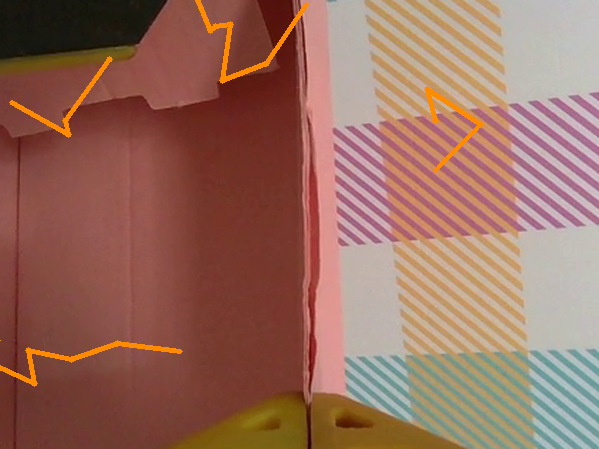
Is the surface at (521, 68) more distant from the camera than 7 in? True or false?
true
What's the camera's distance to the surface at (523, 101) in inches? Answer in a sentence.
From the lens, the surface at (523, 101) is about 14.3 in away.
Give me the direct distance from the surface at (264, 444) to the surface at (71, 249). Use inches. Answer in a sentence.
The distance from the surface at (264, 444) to the surface at (71, 249) is 3.9 in.
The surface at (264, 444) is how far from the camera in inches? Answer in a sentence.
The z-distance from the camera to the surface at (264, 444) is 2.9 in.
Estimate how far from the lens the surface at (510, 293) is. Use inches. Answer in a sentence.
The camera sees the surface at (510, 293) at a depth of 15.3 in.
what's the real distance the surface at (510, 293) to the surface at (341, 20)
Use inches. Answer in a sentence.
The real-world distance between the surface at (510, 293) and the surface at (341, 20) is approximately 8.8 in.
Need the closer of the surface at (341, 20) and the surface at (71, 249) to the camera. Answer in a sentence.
Between the surface at (341, 20) and the surface at (71, 249), the one closer to the camera is the surface at (71, 249).
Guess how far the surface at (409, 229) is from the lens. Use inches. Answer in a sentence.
Relative to the camera, the surface at (409, 229) sits at a depth of 15.7 in.
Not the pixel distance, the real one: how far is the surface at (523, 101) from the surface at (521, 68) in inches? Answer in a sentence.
A straight line from the surface at (523, 101) to the surface at (521, 68) would be 0.8 in long.
